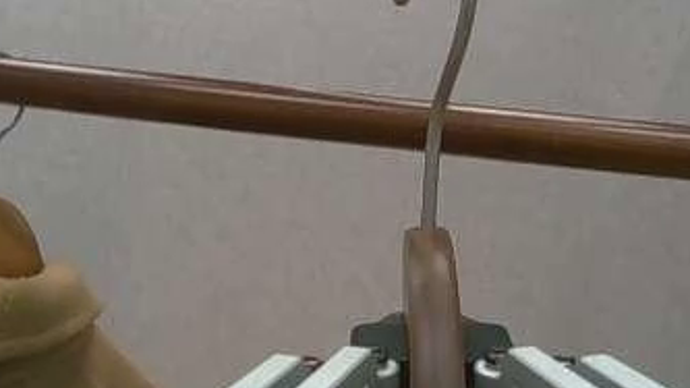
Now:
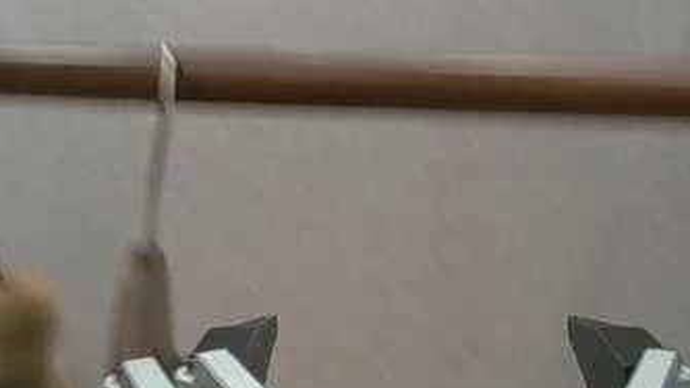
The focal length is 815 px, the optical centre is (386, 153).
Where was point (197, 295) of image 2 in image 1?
[183, 290]
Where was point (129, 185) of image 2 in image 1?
[123, 177]
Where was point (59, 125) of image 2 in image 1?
[58, 114]
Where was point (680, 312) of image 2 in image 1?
[655, 337]
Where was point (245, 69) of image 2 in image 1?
[257, 102]
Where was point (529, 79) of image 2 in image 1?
[511, 130]
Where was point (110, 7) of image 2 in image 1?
[117, 1]
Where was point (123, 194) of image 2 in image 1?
[116, 185]
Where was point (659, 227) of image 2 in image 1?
[640, 252]
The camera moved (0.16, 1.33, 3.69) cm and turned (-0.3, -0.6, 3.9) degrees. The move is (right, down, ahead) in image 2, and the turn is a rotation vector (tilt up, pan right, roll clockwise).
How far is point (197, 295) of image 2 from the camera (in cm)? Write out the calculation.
In image 1: (183, 290)
Lens distortion: small
With the camera's turn undone = (183, 290) rotated by (0.3, 0.6, -3.9) degrees = (202, 298)
Disparity in x = 202 − 197 = 5 px, too small to triangulate
Depth ≈ 185.8 cm
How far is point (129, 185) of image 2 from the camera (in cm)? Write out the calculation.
In image 1: (123, 177)
Lens distortion: small
With the camera's turn undone = (123, 177) rotated by (0.3, 0.6, -3.9) degrees = (135, 190)
Disparity in x = 135 − 129 = 6 px, too small to triangulate
Depth ≈ 184.4 cm
